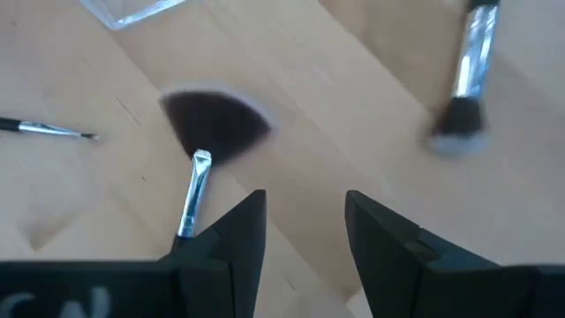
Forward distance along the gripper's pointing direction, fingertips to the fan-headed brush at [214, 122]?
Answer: 4.5 cm.
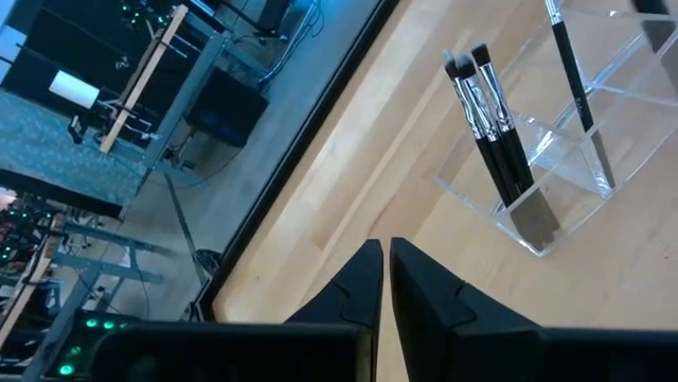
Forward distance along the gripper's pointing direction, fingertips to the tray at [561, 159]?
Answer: 13.9 cm.
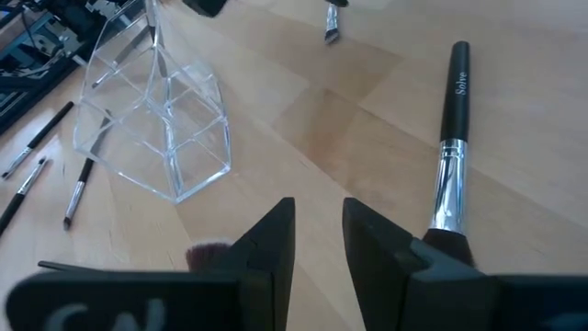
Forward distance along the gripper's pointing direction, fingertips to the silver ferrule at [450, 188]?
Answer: 2.9 cm.
